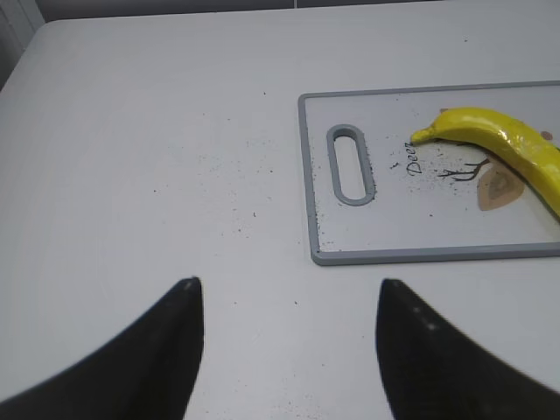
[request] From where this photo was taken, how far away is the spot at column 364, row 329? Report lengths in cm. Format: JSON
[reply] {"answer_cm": 33.8}
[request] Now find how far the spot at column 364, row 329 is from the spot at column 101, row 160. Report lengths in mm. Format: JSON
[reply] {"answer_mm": 318}
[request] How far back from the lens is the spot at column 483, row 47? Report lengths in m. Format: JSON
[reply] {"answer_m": 0.563}
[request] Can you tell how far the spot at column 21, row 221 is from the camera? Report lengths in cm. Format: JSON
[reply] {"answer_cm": 41.3}
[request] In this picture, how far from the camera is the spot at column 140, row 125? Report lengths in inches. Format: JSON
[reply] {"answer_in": 19.4}
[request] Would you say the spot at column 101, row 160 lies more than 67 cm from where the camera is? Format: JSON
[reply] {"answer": false}
